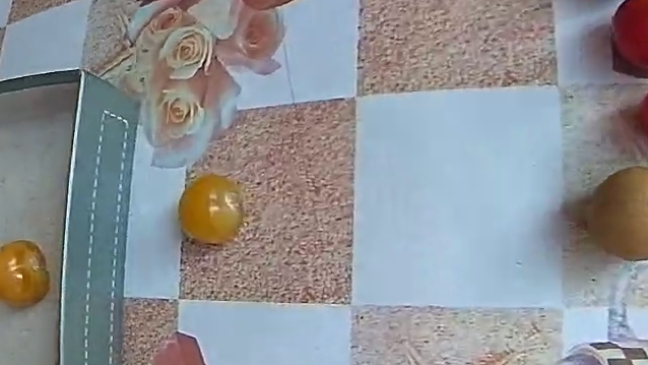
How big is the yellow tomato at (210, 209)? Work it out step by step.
Real size ~ 2.2 cm
Endpoints: (210, 174), (210, 243)
Size in pixels = 243 - 174 = 69 px
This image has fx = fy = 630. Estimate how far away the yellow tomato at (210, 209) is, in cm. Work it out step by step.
Depth = focal length * real size / size in pixels = 630 * 2.2 / 69 = 20.1 cm
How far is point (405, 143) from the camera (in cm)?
19.0
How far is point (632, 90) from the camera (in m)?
0.170
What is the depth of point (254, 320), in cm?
20.2
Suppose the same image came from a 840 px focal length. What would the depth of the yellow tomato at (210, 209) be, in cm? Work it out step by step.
Depth = focal length * real size / size in pixels = 840 * 2.2 / 69 = 26.8 cm
